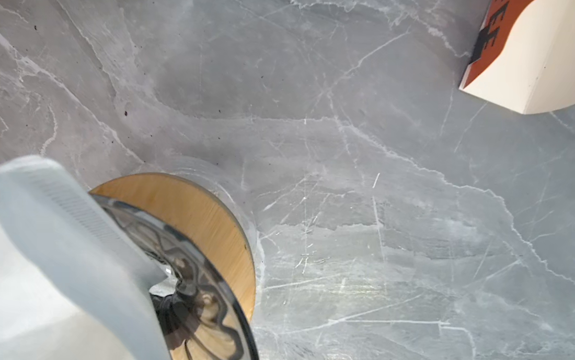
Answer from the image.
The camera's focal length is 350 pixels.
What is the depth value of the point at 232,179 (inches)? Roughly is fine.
11 in
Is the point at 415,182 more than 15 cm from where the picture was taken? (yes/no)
yes
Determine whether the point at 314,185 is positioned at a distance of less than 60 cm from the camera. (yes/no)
yes
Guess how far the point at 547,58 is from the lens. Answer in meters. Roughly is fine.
0.29 m
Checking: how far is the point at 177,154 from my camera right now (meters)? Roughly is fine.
0.27 m
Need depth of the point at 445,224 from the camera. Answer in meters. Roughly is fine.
0.30 m
